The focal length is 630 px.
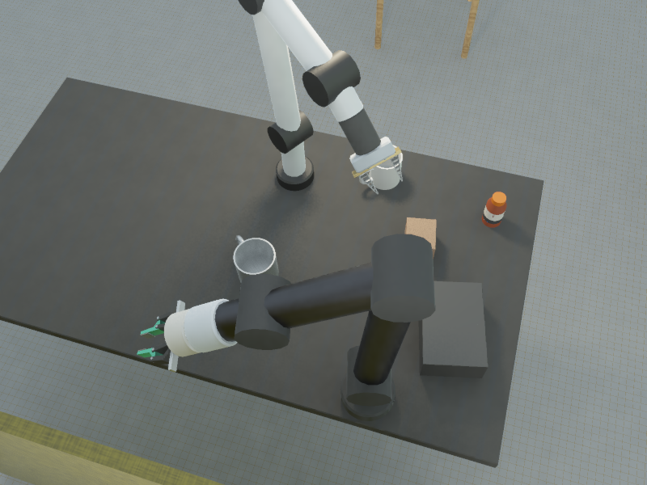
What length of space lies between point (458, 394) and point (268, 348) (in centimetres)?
47.4

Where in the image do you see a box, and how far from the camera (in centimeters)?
[454,332], 124.6 centimeters

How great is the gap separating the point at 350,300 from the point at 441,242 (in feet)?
2.094

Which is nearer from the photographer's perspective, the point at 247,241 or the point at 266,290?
the point at 266,290

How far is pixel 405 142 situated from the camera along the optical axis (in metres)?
2.535

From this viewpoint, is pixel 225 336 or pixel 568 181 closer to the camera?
pixel 225 336

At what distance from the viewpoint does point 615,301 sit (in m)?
2.154

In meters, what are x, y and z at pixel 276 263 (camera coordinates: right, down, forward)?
(-0.100, 0.046, 1.364)

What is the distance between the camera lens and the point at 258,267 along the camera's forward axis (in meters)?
1.405

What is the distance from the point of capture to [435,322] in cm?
125.9

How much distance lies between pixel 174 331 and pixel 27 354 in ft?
4.522

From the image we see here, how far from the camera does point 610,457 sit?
6.216 ft

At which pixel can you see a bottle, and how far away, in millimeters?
(494, 210), 1391 millimeters

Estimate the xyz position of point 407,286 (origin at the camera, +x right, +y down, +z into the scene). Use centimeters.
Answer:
(10.2, 5.4, 77.7)

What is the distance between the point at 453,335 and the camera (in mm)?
1244

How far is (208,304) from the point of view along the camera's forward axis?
982mm

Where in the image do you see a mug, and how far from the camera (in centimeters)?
(255, 257), 141.9 centimeters

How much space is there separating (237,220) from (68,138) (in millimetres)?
519

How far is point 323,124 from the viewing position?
8.517ft

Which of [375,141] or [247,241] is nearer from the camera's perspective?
[375,141]
